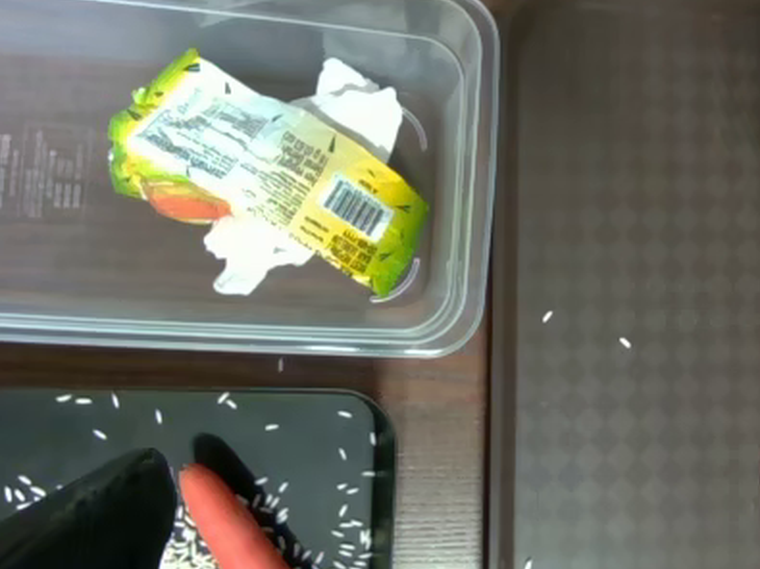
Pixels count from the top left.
left or right of the gripper, the black tray at (682, 74)?
Options: right | left
right
Is the white tissue at (360, 108) to your left, gripper-wise?
Options: Yes | No
Yes
how far do I still have to push forward to be even with the black tray at (682, 74)
Options: 16.3 centimeters | 27.7 centimeters | 9.7 centimeters
27.7 centimeters
How far is the black tray at (682, 74) displaced vertically from the end effector's aim, in the end effector frame?
up: 1.2 centimeters
how far is the white tissue at (360, 108) off the gripper line vertically in the hand cam
up: 0.7 centimeters
Quick check: fingertips to the white tissue at (360, 108), along the approach axis, how far?
Options: 11.9 centimeters | 39.9 centimeters | 21.8 centimeters
21.8 centimeters
